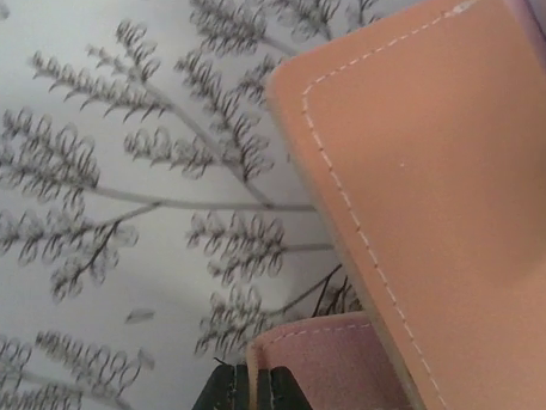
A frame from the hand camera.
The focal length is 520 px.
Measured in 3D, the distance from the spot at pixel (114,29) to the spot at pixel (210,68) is 2 cm.
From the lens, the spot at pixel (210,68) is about 10 cm away.
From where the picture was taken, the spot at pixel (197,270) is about 10 cm away.
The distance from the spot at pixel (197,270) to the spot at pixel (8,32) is 5 cm.
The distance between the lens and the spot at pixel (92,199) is 9 cm.
